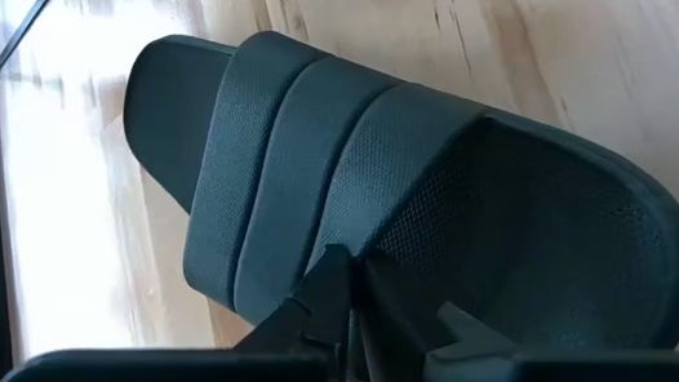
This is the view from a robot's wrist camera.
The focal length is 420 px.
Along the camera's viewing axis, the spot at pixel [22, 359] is 386mm out.
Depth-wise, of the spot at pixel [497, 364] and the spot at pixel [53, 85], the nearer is the spot at pixel [497, 364].
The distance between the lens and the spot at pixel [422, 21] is 159mm.
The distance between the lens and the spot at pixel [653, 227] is 95mm.
